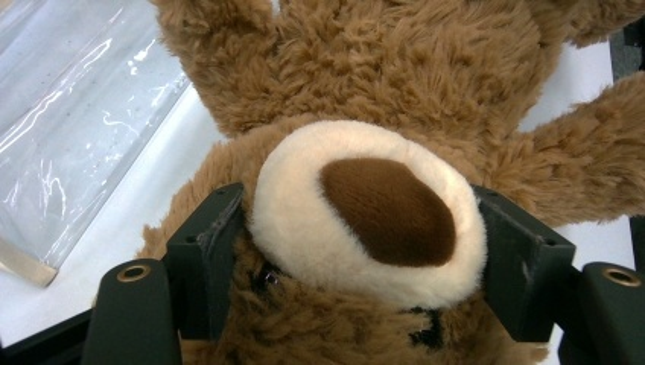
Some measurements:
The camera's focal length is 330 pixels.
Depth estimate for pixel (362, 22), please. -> 138 millimeters.
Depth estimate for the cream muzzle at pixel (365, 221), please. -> 82 millimeters.
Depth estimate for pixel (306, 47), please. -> 142 millimeters.
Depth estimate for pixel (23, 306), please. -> 186 millimeters.
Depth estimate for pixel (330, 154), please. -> 91 millimeters.
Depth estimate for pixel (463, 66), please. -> 131 millimeters.
